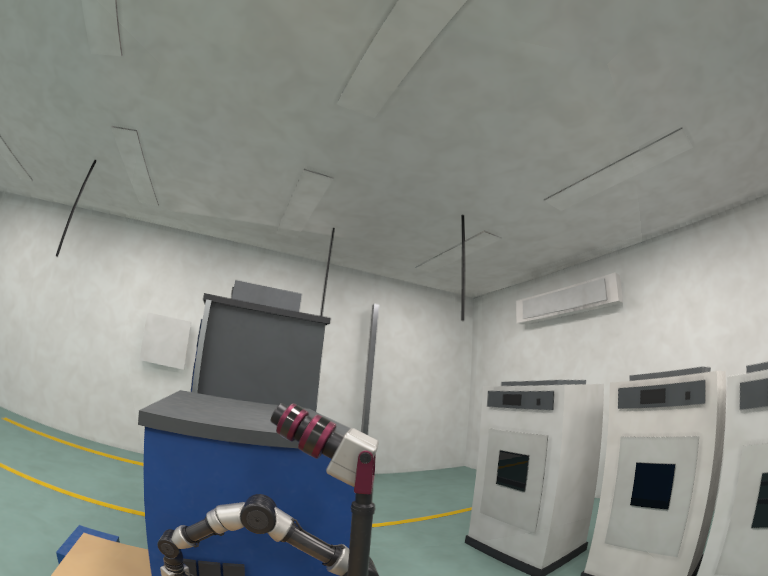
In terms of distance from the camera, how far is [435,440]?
21.192ft

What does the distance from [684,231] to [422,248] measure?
4.24 metres

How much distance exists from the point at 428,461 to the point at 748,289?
6.51m

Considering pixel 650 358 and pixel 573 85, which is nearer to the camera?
pixel 573 85

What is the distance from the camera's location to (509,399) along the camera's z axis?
2.93m

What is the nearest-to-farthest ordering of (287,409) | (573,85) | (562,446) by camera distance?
(287,409) → (573,85) → (562,446)

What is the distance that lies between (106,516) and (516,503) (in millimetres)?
3990

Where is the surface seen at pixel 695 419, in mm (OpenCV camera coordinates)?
(2186, 923, 1448)

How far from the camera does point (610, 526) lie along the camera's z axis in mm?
1720

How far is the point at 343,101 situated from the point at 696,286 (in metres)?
4.96

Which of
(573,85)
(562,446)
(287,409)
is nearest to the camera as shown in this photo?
(287,409)

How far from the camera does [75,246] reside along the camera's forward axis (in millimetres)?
4084

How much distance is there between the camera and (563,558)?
2.05 meters

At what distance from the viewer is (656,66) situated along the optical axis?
1.48 m

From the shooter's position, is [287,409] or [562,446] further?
[562,446]

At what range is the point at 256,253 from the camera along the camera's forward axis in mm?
5709

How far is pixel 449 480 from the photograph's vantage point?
17.872ft

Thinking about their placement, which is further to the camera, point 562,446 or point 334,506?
point 562,446

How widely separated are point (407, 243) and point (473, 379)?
12.419ft

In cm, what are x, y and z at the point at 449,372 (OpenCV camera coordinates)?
(143.6, 185.2, 699.3)

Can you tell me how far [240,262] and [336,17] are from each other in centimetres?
466.7

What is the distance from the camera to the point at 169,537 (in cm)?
61.9

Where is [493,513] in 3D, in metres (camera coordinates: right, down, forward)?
(1.099, 2.263, 2.656)
